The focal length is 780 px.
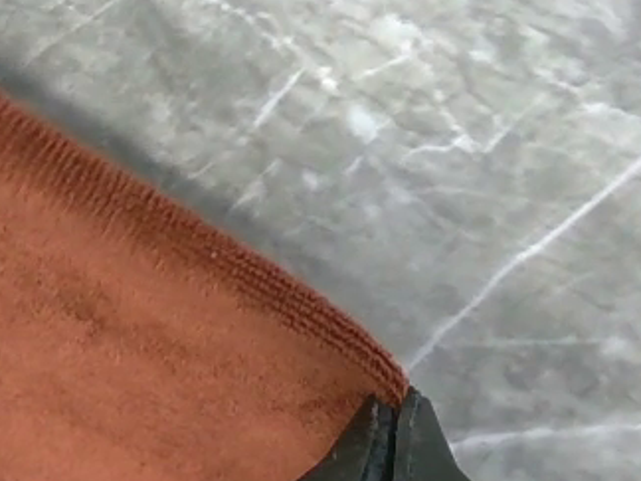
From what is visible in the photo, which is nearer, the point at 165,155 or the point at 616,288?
the point at 165,155

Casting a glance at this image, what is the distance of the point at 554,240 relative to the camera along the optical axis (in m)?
0.211

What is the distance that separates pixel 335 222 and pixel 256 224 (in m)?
0.020

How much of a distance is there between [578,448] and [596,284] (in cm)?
5.3

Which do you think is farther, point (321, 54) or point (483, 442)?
point (483, 442)

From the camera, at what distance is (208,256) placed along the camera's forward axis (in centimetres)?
18.6

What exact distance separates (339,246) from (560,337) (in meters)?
0.071

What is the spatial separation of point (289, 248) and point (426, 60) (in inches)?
2.26

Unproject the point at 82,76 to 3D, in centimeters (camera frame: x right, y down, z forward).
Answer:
(-5.2, -3.6, 18.3)

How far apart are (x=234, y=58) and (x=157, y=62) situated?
0.056 ft

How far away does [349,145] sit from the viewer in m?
0.196

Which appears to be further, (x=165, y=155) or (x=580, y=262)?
(x=580, y=262)

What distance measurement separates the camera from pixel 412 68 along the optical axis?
0.195 m

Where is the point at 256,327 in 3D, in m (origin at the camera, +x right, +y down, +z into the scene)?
(-0.015, 0.021, 0.189)

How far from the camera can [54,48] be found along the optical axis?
18.2cm

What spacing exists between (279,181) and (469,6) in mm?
63

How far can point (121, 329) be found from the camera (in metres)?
0.187

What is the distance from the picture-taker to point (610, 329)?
220 mm

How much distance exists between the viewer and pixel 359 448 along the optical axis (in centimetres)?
11.0

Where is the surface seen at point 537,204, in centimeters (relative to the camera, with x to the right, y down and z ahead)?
(5.9, -1.0, 20.8)

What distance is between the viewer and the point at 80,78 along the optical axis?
183mm
